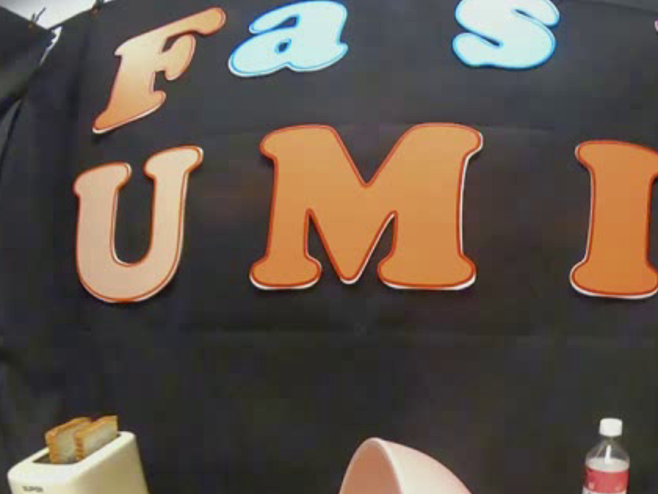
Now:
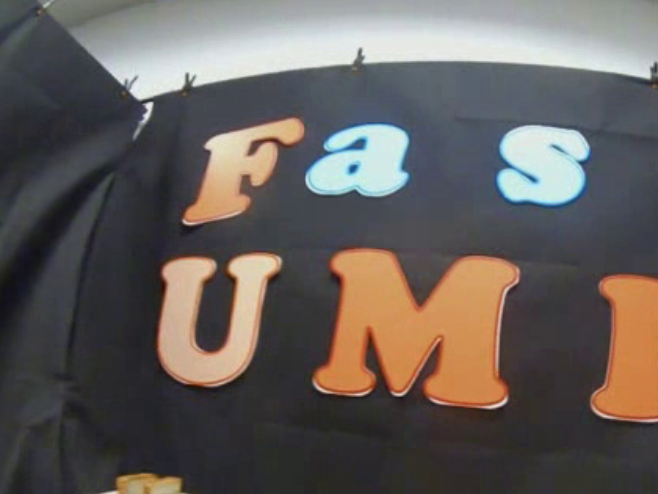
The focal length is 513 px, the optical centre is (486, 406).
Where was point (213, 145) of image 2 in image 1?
[125, 49]
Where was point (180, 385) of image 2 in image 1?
[106, 304]
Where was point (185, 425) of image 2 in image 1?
[117, 348]
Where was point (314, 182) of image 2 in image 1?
[238, 66]
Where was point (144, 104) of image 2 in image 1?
[52, 30]
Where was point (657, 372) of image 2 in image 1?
[642, 244]
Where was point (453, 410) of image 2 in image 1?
[414, 294]
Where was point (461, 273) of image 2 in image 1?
[414, 142]
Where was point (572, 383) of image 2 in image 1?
[548, 257]
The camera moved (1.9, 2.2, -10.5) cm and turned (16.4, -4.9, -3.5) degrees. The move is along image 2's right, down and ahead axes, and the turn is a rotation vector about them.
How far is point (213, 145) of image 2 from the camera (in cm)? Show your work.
In image 1: (125, 49)
Lens distortion: too large to triangulate
Depth by eye ≈ 94.8 cm
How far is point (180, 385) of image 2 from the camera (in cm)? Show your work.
In image 1: (106, 304)
Lens distortion: too large to triangulate
Depth by eye ≈ 87.8 cm
